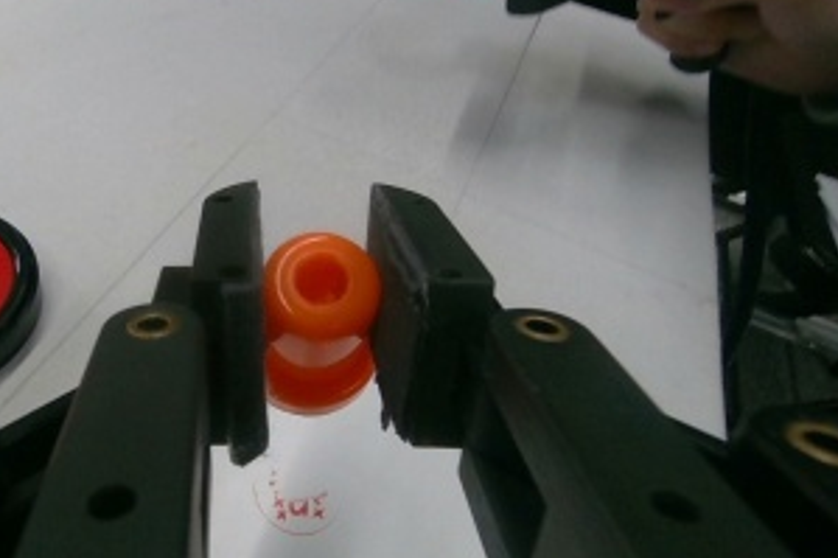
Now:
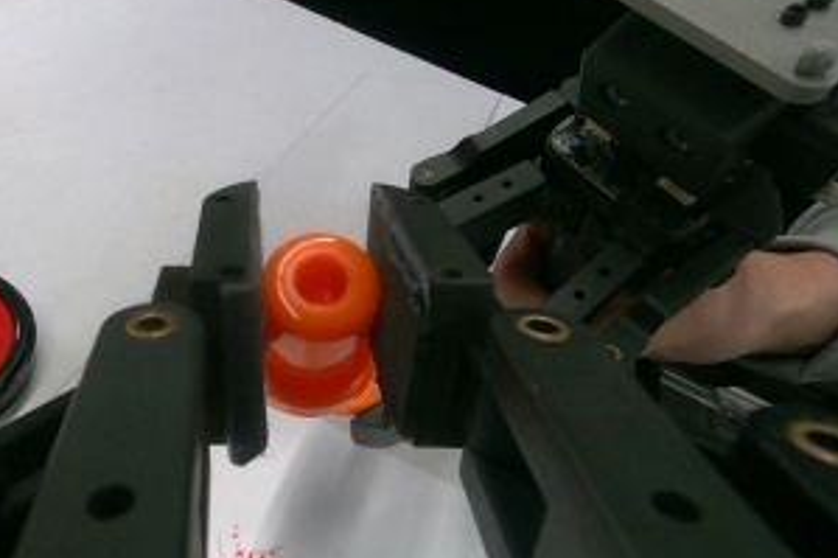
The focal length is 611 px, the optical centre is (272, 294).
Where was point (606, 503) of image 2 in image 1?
on the gripper
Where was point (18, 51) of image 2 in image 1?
out of view
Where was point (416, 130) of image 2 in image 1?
[451, 41]
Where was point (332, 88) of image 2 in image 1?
[355, 2]
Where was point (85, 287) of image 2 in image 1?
[93, 224]
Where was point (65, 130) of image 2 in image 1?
[66, 62]
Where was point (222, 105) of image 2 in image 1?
[236, 27]
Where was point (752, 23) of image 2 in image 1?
out of view
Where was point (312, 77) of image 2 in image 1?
out of view
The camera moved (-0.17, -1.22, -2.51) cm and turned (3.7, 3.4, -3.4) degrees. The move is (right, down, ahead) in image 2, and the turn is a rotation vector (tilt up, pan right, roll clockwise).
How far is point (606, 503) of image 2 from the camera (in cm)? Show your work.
In image 1: it moves with the camera, so can't triangulate
Depth by eye ≈ 5.0 cm
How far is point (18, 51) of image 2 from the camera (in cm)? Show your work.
In image 1: out of view, so can't triangulate
Depth by eye ≈ 34.2 cm
